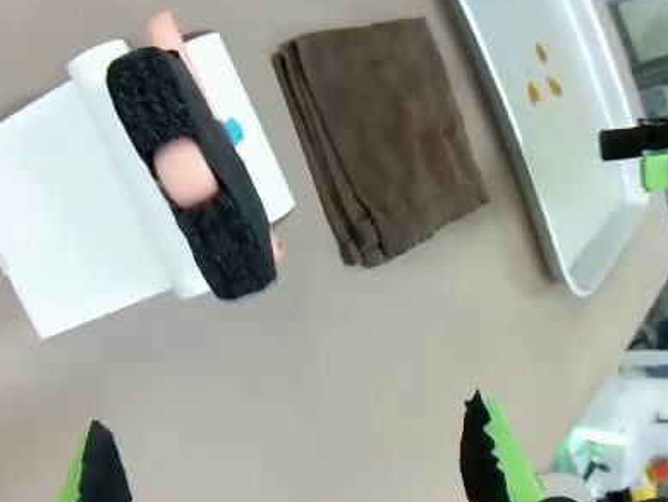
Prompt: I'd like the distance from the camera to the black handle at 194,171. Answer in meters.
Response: 0.178 meters.

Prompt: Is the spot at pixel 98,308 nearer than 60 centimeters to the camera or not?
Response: Yep.

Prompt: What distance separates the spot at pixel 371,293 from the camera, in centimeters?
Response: 44.0 centimeters.

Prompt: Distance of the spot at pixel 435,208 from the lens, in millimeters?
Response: 476 millimeters.

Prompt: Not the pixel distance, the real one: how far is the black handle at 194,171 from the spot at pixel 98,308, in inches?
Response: 5.0 inches.

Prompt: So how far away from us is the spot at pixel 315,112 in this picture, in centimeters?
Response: 41.2 centimeters.

